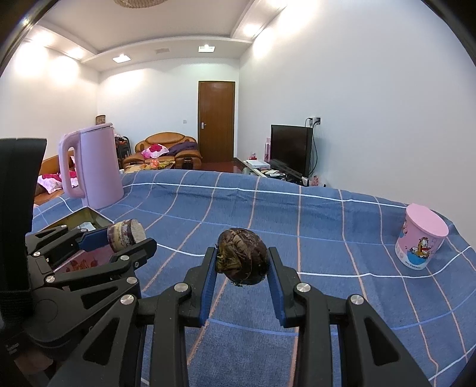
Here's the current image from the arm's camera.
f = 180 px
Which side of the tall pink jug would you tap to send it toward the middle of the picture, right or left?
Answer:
left
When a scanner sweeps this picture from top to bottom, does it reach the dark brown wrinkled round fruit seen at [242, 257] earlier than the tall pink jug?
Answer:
no
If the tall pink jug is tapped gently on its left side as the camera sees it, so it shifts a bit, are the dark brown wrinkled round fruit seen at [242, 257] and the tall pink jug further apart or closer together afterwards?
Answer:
closer together
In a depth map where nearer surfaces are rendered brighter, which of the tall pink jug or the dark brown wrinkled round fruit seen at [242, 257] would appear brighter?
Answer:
the dark brown wrinkled round fruit
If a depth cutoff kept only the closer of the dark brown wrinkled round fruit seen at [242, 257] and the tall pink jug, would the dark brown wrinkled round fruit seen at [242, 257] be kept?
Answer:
yes
